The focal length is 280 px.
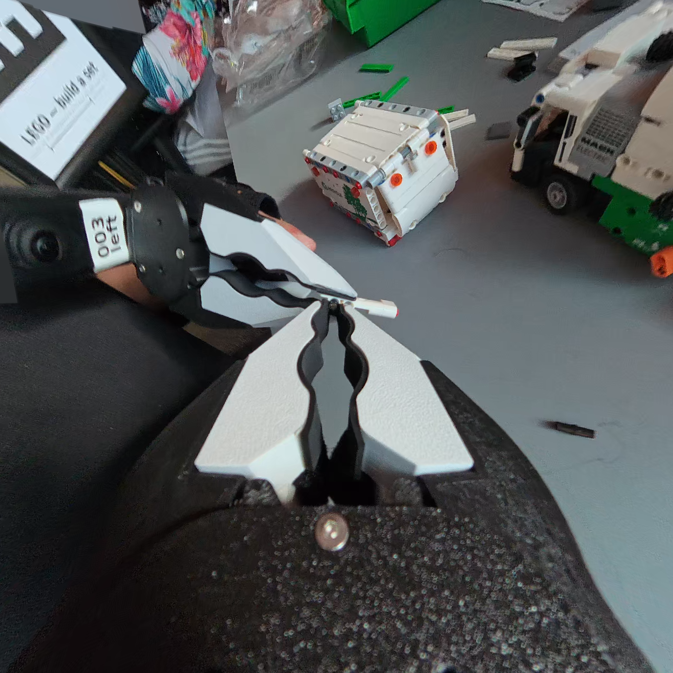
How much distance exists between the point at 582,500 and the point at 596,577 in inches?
1.25

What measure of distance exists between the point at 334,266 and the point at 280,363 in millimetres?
186

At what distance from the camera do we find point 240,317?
0.18m

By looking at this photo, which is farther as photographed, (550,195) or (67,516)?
(550,195)

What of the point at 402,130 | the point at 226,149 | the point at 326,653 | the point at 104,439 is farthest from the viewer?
the point at 226,149

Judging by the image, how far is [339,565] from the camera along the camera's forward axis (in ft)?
0.15

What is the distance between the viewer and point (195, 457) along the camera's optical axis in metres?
0.07

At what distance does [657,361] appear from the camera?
0.499ft

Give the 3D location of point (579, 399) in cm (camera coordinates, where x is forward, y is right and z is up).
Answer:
(15.9, 13.7, -3.6)

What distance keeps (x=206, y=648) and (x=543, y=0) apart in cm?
51.0

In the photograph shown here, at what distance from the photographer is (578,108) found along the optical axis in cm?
14.7

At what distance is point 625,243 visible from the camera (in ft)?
0.59

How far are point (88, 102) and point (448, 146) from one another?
0.50 metres

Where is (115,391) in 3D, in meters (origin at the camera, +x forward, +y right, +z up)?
(0.202, -0.158, -0.039)

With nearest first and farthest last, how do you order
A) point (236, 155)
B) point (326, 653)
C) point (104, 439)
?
point (326, 653), point (104, 439), point (236, 155)

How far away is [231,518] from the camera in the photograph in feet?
0.17

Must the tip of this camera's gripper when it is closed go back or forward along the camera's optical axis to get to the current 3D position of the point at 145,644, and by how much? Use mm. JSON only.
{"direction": "back", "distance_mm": 114}

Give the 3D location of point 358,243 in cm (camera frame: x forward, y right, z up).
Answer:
(26.3, 2.0, 8.7)

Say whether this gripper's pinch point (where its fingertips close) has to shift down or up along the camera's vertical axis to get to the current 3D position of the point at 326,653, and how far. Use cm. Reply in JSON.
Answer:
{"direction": "down", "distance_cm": 5.7}

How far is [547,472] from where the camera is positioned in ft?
0.50

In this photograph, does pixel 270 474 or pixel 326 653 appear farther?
pixel 270 474

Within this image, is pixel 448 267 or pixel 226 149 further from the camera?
pixel 226 149

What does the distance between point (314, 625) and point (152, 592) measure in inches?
0.99

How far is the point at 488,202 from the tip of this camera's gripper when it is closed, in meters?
0.17

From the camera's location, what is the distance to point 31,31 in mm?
342

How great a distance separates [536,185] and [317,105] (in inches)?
12.37

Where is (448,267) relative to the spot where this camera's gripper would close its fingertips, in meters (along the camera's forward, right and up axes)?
(0.067, 0.088, 0.038)
